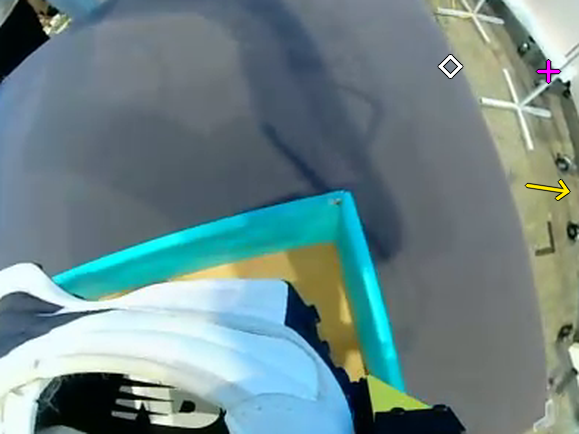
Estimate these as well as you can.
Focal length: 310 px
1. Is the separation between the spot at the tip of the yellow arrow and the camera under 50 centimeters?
No.
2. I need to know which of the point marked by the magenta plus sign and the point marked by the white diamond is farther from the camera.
The point marked by the magenta plus sign.
